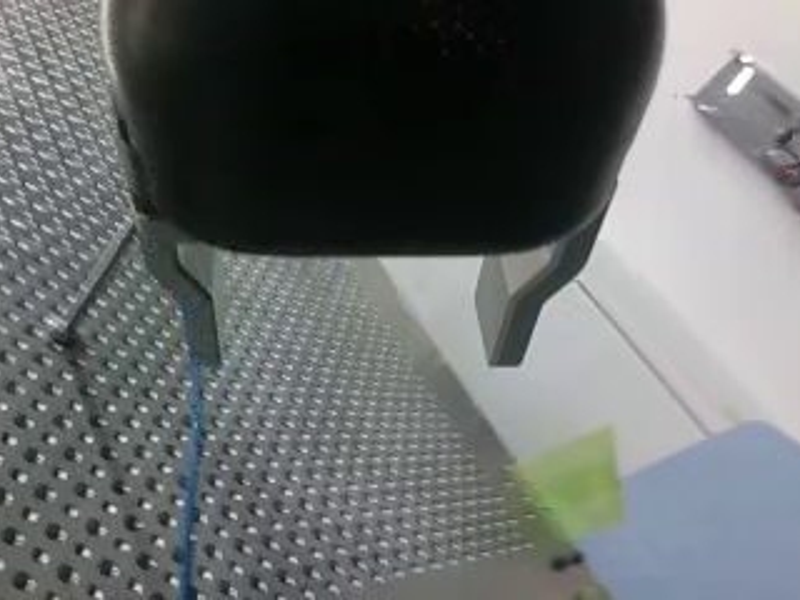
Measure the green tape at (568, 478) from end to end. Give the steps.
Actual size: about 7.5 cm
Edge pixels: (561, 445), (595, 531)
Size in pixels = sqrt((595 - 561)^2 + (531 - 445)^2) = 92 px
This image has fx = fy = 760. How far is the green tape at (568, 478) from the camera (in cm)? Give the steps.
Depth = focal length * actual size / size in pixels = 760 * 7.5 / 92 = 62.0 cm
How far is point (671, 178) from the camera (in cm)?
116.1
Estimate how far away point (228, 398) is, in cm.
49.1
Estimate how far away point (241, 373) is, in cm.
51.7
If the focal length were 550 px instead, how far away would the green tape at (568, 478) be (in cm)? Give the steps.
Depth = focal length * actual size / size in pixels = 550 * 7.5 / 92 = 44.8 cm
